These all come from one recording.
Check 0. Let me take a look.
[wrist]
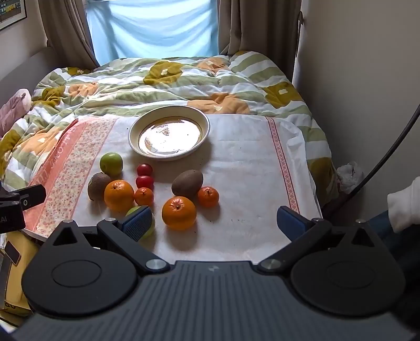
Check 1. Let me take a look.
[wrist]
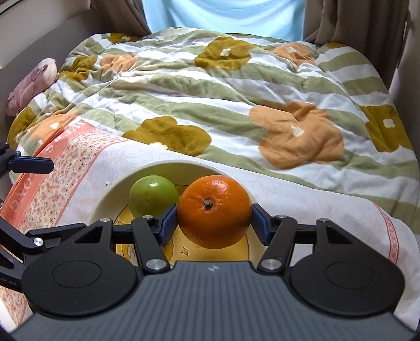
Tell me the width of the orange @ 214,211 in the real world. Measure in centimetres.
~4.9 centimeters
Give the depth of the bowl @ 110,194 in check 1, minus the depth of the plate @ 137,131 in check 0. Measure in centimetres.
-26.9 centimeters
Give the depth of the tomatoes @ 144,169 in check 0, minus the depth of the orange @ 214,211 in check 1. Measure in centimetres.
27.1 centimeters
